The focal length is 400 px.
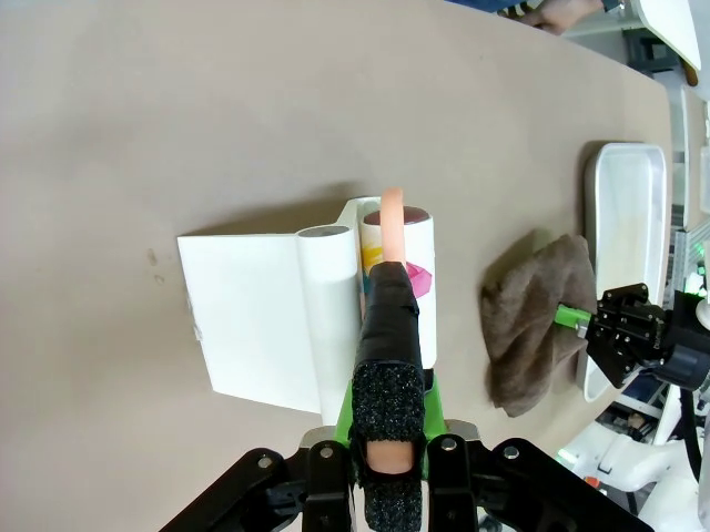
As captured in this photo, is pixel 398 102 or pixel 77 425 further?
pixel 398 102

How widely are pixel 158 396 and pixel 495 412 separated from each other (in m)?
0.349

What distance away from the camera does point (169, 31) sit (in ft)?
0.615

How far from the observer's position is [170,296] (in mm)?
223

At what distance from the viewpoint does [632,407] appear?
1.741 metres

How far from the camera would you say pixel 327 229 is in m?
0.173

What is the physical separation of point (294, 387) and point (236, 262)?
75 mm

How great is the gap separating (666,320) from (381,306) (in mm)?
336

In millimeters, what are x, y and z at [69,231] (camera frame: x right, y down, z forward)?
(-159, -23, 184)

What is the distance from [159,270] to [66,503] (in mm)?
193

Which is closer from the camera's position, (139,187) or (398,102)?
(139,187)

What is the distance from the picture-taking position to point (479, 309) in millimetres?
363

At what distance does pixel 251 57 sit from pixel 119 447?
26.5cm

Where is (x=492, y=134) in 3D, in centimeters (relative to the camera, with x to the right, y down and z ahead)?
(12.0, -12.2, 32.9)

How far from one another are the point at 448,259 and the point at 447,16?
0.682ft

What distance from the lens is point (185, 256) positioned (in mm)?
219

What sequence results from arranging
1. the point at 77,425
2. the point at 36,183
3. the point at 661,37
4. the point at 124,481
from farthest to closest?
1. the point at 661,37
2. the point at 124,481
3. the point at 77,425
4. the point at 36,183

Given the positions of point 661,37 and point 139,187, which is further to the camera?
point 661,37

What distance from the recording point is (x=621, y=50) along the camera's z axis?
7.531 feet

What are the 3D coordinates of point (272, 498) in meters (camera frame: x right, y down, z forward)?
(-0.021, 0.057, 0.089)

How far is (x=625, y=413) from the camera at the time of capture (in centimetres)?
180.2

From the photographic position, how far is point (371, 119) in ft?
0.877

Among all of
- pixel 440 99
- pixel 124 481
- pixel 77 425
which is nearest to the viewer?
pixel 77 425
